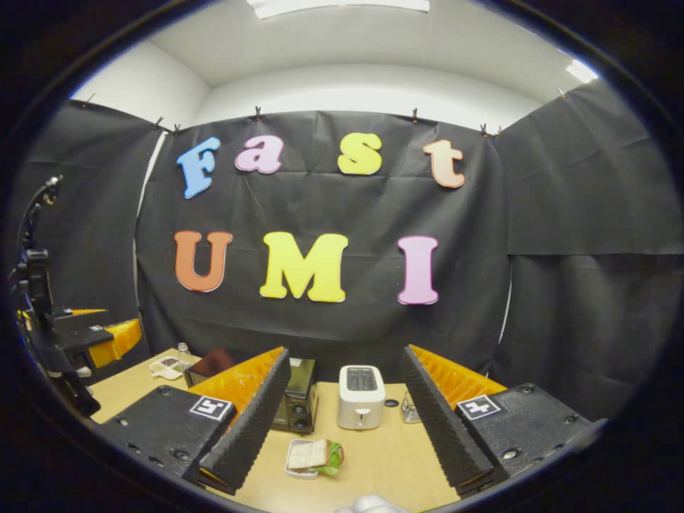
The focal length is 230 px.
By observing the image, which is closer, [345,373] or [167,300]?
[345,373]

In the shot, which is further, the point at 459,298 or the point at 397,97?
the point at 397,97

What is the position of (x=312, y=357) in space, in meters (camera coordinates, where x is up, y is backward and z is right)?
(-0.469, -0.856, -0.120)

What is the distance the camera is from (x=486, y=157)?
3.053ft

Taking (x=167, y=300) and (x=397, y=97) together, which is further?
(x=397, y=97)

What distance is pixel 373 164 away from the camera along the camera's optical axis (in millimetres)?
941

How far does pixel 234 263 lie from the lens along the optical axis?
91.5 cm

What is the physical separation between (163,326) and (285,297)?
2.432 feet

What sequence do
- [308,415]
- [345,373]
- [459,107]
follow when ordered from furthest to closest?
1. [459,107]
2. [345,373]
3. [308,415]

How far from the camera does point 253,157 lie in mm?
944

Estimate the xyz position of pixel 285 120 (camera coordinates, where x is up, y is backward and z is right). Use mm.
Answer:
(795, -957, -285)

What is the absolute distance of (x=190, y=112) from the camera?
928 mm

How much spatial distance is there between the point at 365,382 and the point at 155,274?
1.110 metres

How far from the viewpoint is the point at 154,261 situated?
88.1 cm

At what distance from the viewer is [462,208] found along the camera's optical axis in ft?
2.918

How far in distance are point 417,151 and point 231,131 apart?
3.141 feet

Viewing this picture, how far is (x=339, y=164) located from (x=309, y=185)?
0.561ft

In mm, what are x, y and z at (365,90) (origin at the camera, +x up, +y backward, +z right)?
(1170, -1057, 148)

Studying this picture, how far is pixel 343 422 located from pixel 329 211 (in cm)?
84.6

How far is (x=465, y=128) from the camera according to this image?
0.971 metres

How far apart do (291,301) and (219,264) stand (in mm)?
377

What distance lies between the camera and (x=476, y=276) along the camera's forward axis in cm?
86.7

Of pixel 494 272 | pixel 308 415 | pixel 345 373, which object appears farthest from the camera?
pixel 494 272
